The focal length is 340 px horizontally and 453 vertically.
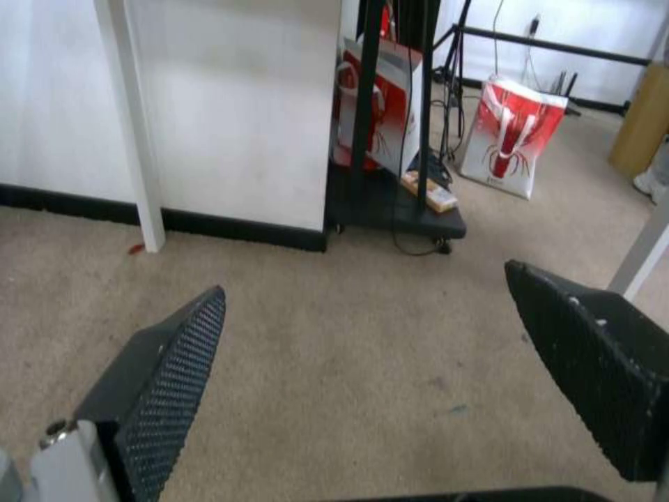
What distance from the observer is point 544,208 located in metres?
1.32

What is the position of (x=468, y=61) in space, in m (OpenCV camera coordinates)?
(1.013, -1.125, 2.573)

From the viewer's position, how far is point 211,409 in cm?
58.3

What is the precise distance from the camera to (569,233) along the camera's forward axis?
1.21 metres

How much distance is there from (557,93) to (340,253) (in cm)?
260.3

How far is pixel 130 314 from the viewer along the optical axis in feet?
2.29

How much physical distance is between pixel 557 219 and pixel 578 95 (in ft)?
6.41

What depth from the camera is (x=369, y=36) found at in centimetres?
81.1

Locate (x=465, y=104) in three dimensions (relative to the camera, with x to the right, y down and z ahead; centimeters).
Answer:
(88.4, -78.1, 229.7)

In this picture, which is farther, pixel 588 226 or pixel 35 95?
pixel 588 226

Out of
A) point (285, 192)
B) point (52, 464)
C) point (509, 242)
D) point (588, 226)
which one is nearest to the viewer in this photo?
point (52, 464)

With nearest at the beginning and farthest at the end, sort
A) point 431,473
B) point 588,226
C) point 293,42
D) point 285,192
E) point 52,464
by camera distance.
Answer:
point 52,464
point 431,473
point 293,42
point 285,192
point 588,226

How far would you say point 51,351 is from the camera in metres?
0.62

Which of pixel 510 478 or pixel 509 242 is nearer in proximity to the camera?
pixel 510 478

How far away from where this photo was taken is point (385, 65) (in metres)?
0.91

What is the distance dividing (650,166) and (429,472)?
1773 mm

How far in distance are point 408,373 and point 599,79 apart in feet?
9.66

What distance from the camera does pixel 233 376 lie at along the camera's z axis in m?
0.64

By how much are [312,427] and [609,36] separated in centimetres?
316.0

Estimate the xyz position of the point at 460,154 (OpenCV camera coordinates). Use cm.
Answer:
(58.7, -36.5, 158.8)

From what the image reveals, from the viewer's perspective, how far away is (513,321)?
84.6cm

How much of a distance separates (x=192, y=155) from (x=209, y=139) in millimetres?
56

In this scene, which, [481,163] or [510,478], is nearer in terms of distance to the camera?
[510,478]
